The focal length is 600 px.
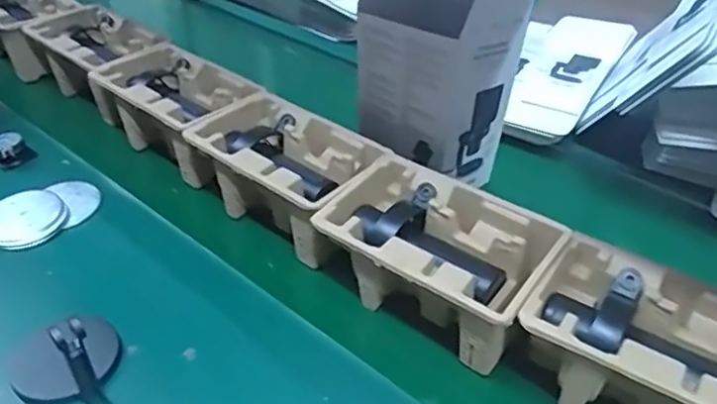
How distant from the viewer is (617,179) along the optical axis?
35.07 inches

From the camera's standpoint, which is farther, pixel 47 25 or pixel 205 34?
pixel 205 34

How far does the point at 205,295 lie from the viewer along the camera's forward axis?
666 mm

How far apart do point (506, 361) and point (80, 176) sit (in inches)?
23.80

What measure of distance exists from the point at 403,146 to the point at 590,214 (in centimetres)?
33.3

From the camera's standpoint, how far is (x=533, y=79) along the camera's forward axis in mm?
1012

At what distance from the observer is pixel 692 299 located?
558 mm

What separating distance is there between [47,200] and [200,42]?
87.2 centimetres

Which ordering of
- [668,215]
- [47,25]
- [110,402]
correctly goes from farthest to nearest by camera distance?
[47,25] > [668,215] > [110,402]

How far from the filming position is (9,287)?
676mm

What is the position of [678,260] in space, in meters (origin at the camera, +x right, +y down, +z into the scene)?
(0.463, 0.085, 0.869)

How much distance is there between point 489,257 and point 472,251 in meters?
0.02

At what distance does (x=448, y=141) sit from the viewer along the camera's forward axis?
75.3 cm

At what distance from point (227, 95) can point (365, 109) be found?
0.19m

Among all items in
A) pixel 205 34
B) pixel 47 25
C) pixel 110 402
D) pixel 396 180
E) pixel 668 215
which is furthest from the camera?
pixel 205 34

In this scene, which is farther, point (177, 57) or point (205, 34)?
point (205, 34)

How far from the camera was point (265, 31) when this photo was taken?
1.53m

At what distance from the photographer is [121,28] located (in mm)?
1012

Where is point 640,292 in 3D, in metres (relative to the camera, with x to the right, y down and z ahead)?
(0.262, 0.084, 0.560)

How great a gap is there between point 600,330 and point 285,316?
11.90 inches

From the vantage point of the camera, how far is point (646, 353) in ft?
1.63

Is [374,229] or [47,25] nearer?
[374,229]

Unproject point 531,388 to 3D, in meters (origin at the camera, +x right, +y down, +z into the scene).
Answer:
(0.175, 0.189, 0.609)
